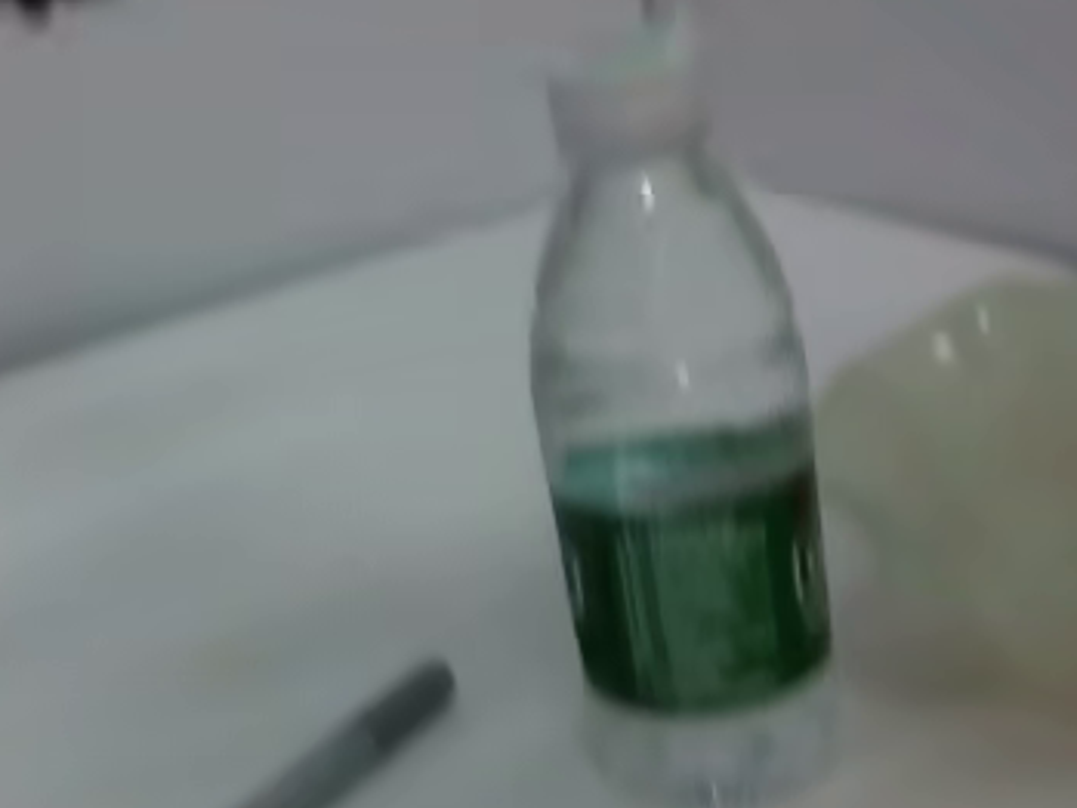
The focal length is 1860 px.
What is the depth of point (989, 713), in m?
0.454
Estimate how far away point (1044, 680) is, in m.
0.442
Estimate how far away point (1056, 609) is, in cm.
41.1
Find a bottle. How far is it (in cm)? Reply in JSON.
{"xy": [668, 350], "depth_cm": 39.5}
